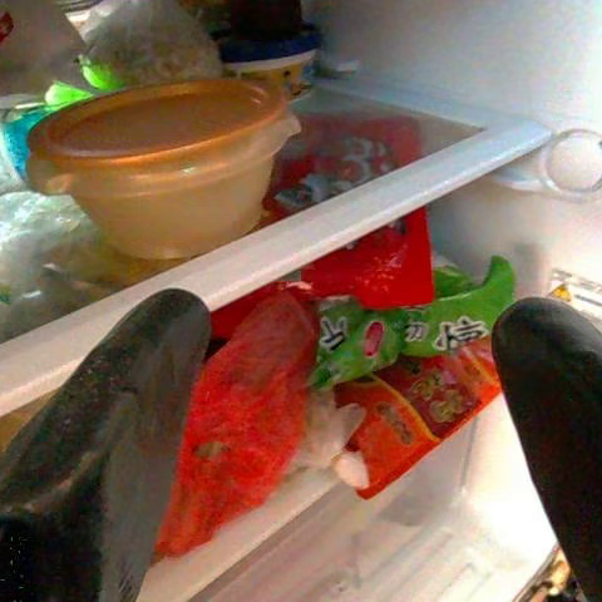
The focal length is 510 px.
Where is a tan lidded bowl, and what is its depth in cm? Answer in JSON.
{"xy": [159, 152], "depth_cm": 21.6}
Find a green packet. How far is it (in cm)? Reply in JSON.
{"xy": [411, 327], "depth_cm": 37.3}
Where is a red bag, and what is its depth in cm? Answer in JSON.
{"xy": [248, 427], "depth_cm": 32.7}
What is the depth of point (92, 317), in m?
0.21
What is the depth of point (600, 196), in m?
0.35
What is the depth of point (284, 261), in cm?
24.6
